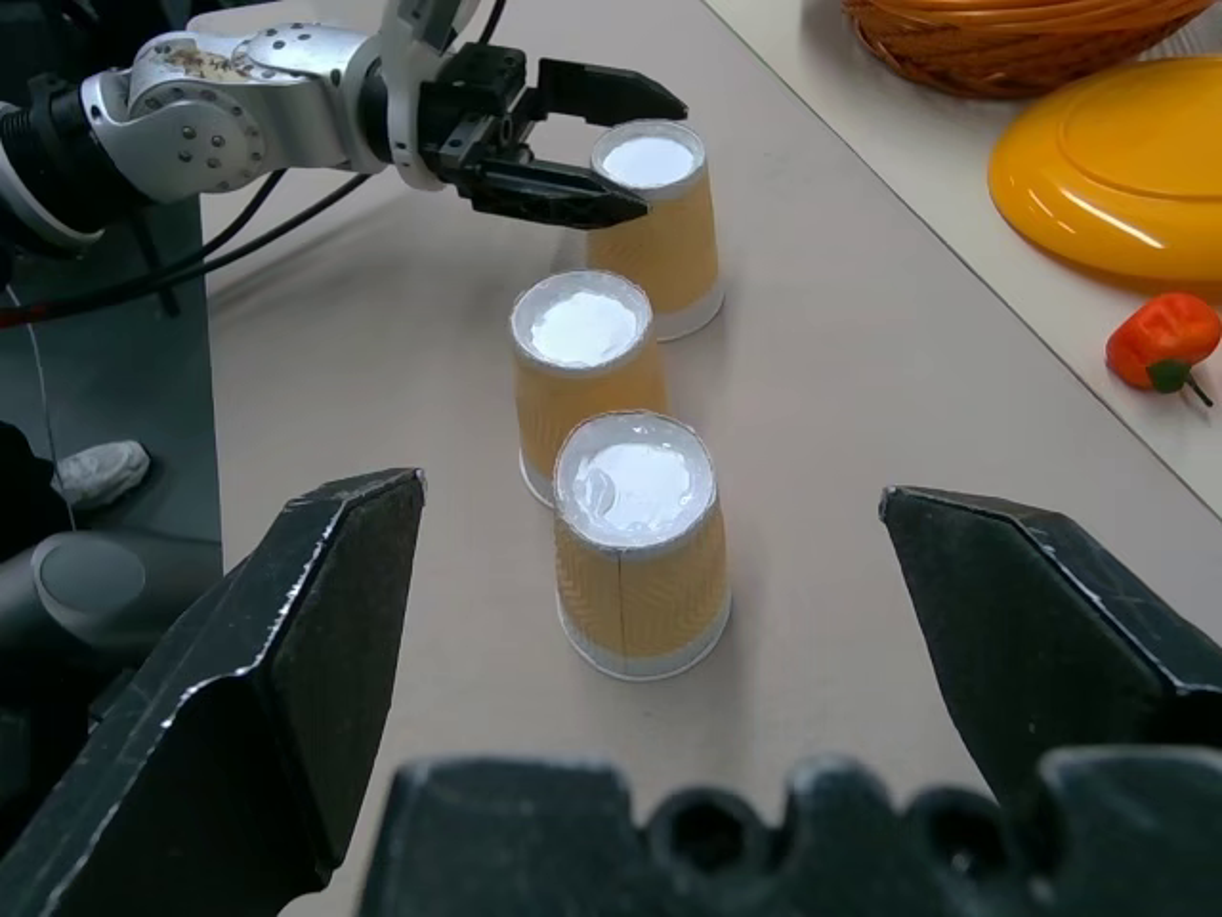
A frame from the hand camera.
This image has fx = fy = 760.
Q1. What's the grasp width for the cup @ (642,591), in inches? Number only.
A1. 2.2

Q2. Range to the cup @ (642,591), in inches? Number only.
A2. 9.4

Q3. depth of the yellow dish @ (1104,172)
Measure in inches. Number only.
A3. 15.1

